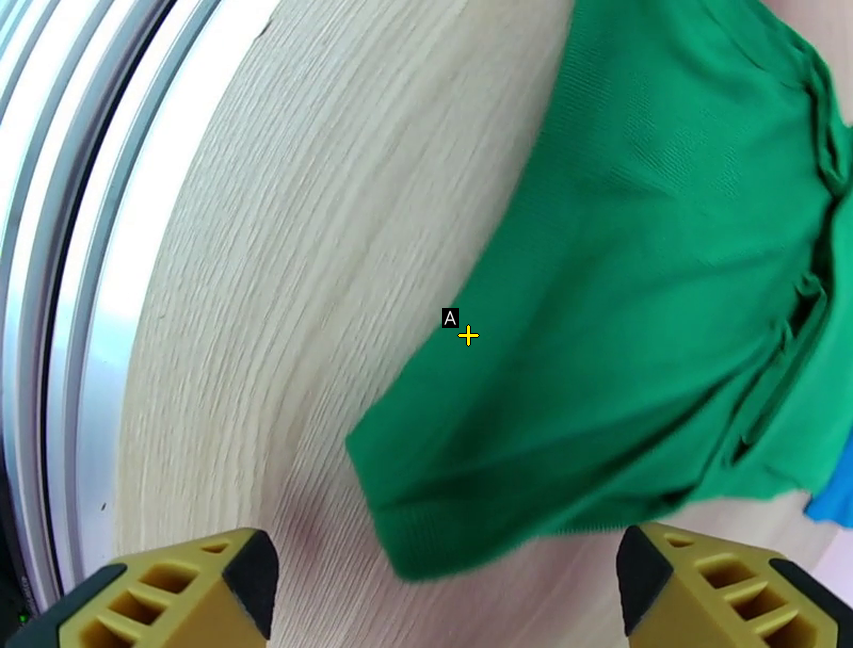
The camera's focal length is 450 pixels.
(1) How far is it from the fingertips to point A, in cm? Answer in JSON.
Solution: {"answer_cm": 6.3}
